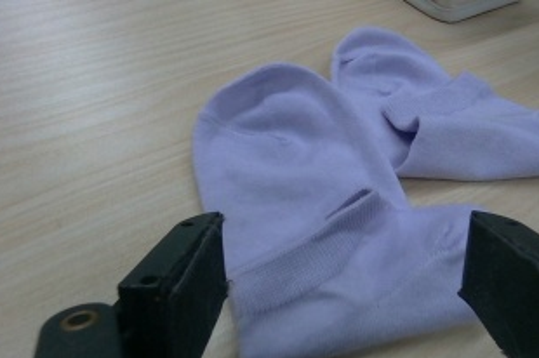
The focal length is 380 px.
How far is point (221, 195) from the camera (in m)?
0.157
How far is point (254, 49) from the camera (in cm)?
22.2
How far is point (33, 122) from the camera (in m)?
0.166
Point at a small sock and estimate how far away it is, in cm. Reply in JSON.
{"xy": [456, 134], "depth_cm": 17.2}
